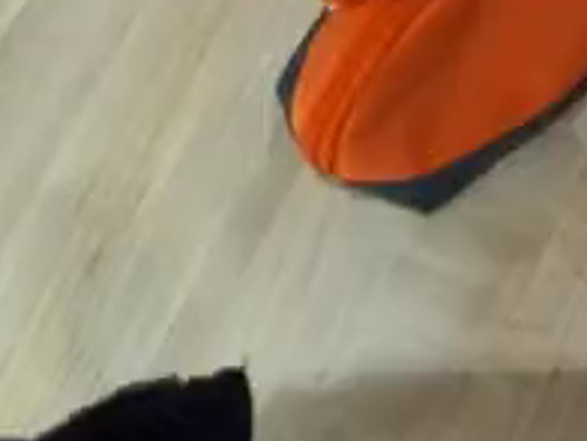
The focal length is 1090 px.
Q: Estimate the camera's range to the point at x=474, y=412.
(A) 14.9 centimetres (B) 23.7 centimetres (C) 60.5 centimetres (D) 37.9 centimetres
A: D
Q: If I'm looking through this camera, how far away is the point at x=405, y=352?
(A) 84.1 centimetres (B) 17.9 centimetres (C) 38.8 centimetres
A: C
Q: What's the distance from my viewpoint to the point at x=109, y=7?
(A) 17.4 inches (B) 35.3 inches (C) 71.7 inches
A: A
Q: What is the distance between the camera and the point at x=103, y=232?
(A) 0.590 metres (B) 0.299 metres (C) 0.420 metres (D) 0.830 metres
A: C
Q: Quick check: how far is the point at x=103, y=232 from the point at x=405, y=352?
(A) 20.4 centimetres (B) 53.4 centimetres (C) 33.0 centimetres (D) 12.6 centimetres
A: D
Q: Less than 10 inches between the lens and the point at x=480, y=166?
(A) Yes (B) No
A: B
